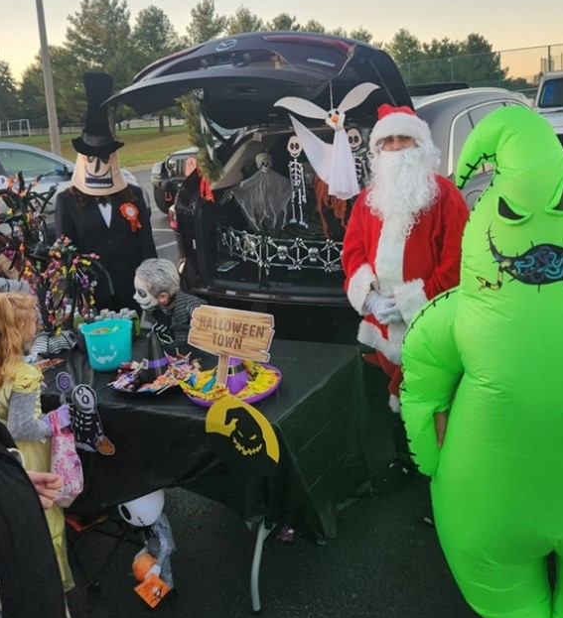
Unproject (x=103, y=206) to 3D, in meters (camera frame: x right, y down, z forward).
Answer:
(-0.97, -0.56, 3.73)

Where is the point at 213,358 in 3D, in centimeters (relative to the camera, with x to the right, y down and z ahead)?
(-27, 20, 275)

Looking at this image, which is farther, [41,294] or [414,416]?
[41,294]

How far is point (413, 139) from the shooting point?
2.91 meters

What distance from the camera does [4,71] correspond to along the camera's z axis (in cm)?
6237

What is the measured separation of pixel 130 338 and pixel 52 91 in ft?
49.7

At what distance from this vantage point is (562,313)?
1753mm

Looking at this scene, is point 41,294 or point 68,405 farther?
point 41,294

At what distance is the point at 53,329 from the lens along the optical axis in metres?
3.04

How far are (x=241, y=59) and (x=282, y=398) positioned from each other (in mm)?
1632

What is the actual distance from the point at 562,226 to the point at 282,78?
5.08 ft

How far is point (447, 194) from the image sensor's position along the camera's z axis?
2.83 metres

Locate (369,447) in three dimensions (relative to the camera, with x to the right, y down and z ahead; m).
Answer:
(0.43, 0.67, 3.23)

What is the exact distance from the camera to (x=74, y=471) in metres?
2.42

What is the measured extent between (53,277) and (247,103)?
165cm

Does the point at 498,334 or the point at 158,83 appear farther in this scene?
the point at 158,83

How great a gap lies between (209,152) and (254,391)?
7.92 feet

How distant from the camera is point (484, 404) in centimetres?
189

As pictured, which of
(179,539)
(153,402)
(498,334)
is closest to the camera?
(498,334)

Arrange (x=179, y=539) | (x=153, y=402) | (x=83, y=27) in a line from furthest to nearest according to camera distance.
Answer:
(x=83, y=27) → (x=179, y=539) → (x=153, y=402)

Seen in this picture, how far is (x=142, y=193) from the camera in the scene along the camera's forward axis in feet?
13.8

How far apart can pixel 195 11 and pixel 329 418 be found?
51083mm

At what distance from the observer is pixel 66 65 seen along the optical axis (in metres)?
43.9
